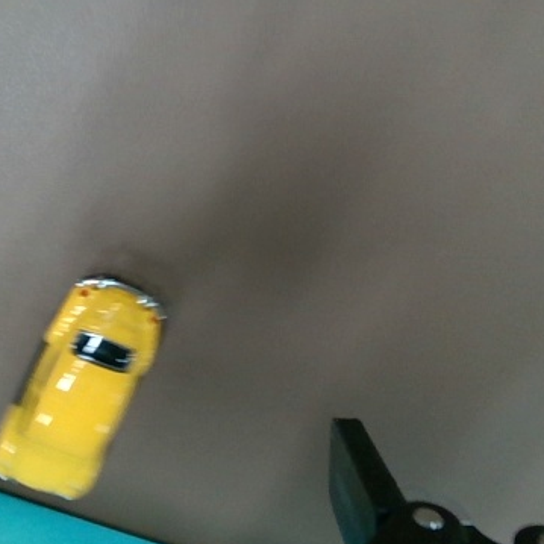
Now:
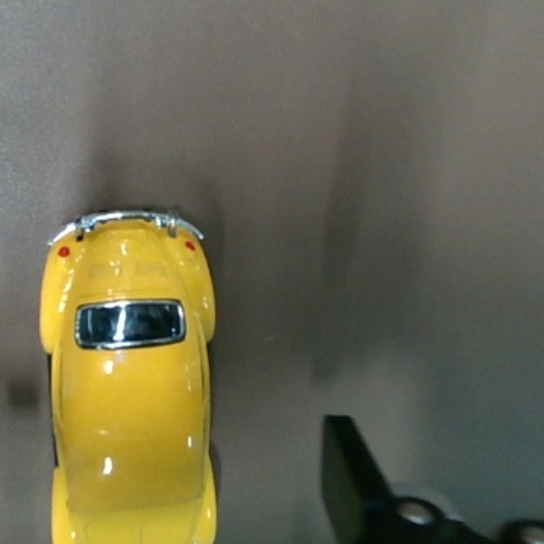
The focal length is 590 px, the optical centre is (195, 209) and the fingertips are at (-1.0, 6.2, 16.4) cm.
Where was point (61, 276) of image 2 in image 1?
[75, 306]
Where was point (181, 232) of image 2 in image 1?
[152, 310]
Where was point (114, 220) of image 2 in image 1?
[117, 287]
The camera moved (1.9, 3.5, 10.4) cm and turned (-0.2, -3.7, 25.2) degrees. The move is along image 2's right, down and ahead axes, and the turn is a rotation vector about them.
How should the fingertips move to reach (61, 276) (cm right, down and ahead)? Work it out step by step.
In image 1: (75, 306)
Lens distortion: small
Without the rotation = (75, 306) rotated by (0.2, 3.7, -25.2) degrees = (165, 336)
Disparity in x = 165 - 61 = 104 px
Pixels from centre = 165 - 195 = -30 px
Depth = (focal length · move right - pixels from centre · move ahead) / disparity = (590 · 1.9 - (-30) · 10.4) / 104 = (1121 - (-312)) / 104 = 1433 / 104 = 13.8 cm
Right of the camera = (x - centre x) · depth / focal length = (61 - 195) · 13.8 / 590 = -3.1 cm
Down from the camera = (y - centre y) · depth / focal length = (276 - 209) · 13.8 / 590 = 1.6 cm
Offset = (right, down, depth) - fingertips = (-3.1, 1.6, 13.8) - (-1.0, 6.2, 16.4) = (-2.1, -4.6, -2.6) cm
If I closed now, would that point be between the fingertips? no
